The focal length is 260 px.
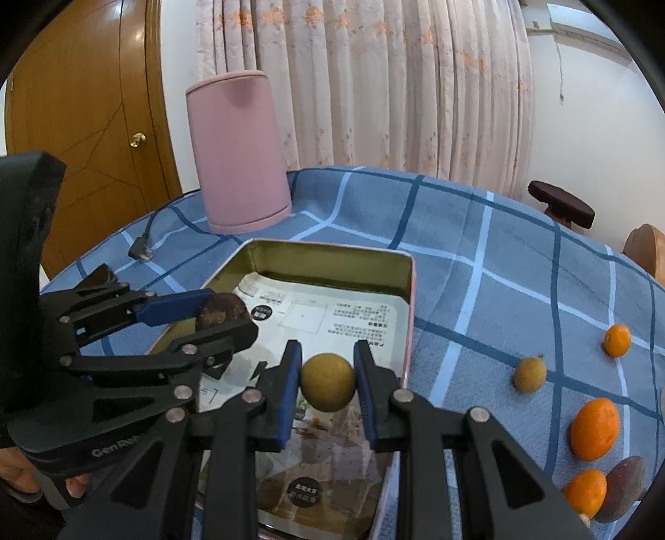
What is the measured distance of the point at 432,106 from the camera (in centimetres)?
96.8

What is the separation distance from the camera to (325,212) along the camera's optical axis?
36.9 centimetres

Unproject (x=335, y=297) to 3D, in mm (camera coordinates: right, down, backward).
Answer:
(9, 11, -225)

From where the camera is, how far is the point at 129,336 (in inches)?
7.64

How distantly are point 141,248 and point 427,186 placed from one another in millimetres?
418

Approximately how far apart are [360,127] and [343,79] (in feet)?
0.820

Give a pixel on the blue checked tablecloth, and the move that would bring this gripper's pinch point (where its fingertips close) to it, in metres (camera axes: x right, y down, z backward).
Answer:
(478, 256), offset (0.175, -0.068, -0.123)

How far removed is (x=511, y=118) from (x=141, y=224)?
2.290m

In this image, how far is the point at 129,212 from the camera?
78.9cm

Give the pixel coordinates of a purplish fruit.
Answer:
[625, 488]

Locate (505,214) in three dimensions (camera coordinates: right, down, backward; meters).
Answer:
(0.228, -0.088, -0.253)

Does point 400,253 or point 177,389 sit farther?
point 400,253

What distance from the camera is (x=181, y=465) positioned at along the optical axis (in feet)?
0.151

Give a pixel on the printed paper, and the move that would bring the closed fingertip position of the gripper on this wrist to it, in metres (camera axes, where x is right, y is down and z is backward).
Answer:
(332, 316), offset (0.005, -0.011, -0.079)

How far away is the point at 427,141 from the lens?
1088 millimetres

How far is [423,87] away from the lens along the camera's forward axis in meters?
0.910

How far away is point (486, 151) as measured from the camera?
1.372 metres

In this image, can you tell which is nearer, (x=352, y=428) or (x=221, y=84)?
(x=352, y=428)

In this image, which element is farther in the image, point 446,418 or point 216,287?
point 216,287

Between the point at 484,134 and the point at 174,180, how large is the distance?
1885 millimetres
